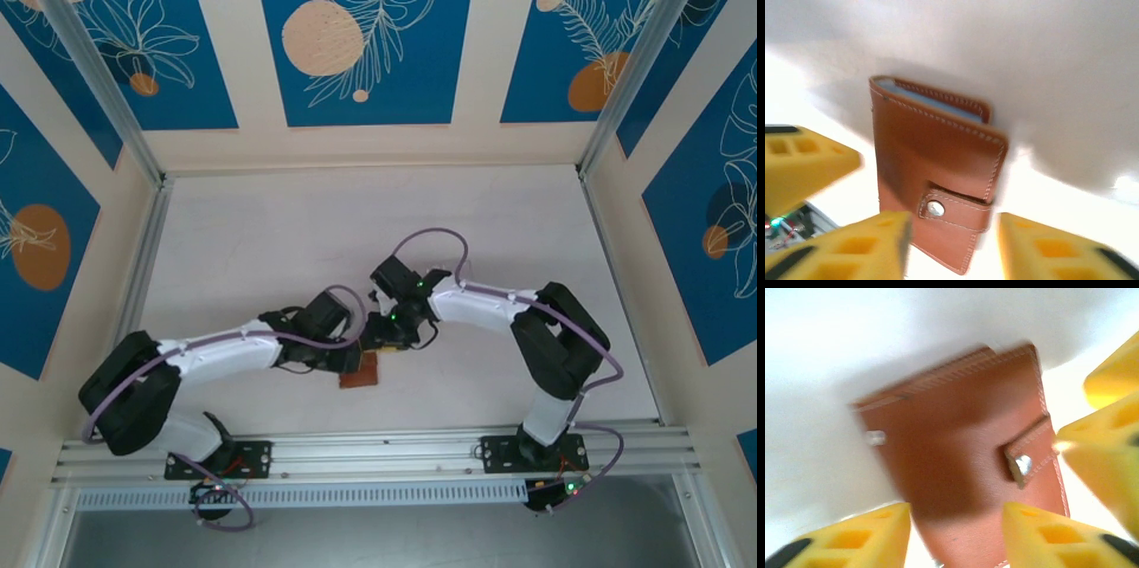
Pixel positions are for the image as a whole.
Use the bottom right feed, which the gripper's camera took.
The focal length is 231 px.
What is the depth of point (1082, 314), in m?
0.132
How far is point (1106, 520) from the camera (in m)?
0.170
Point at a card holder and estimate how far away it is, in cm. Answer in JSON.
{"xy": [964, 457], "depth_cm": 11.1}
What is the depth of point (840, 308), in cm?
9.4
